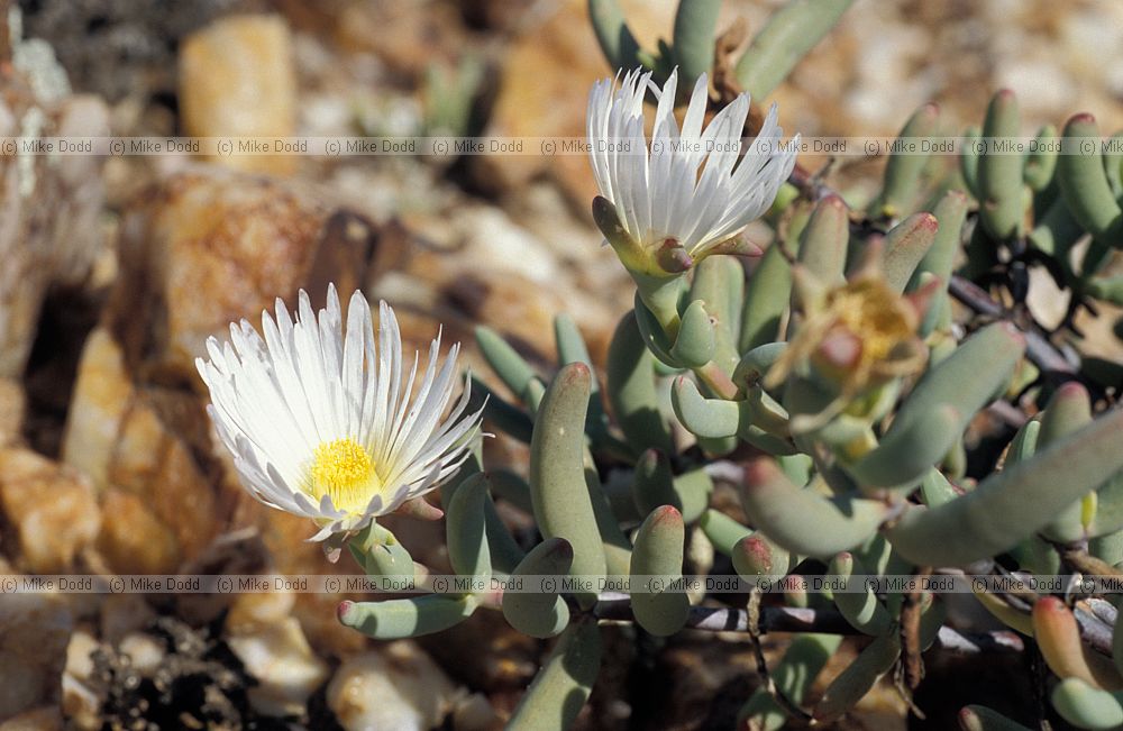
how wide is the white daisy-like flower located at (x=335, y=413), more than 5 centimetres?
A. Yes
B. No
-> B. No
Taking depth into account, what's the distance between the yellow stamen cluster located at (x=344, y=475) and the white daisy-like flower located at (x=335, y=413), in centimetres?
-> 0.8 centimetres
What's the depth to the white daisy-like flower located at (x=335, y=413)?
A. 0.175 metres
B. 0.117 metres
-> A. 0.175 metres
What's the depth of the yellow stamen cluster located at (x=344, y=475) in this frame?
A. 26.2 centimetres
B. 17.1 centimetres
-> B. 17.1 centimetres
